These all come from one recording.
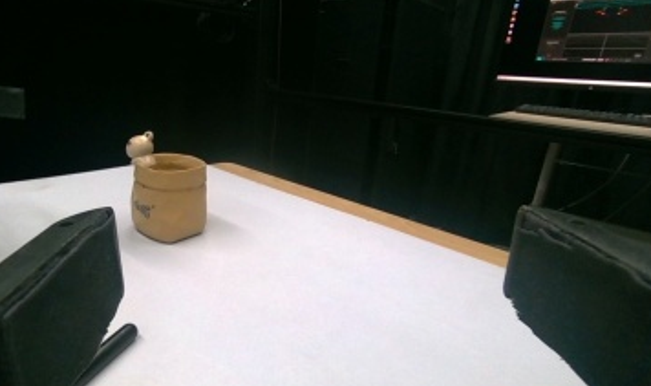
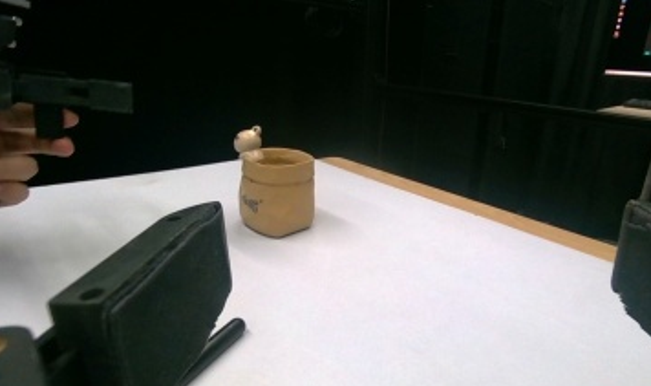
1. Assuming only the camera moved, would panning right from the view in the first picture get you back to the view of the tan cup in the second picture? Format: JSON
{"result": "no"}
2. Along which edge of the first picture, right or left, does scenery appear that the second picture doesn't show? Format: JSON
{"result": "right"}
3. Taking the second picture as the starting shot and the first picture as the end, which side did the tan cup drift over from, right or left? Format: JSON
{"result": "right"}
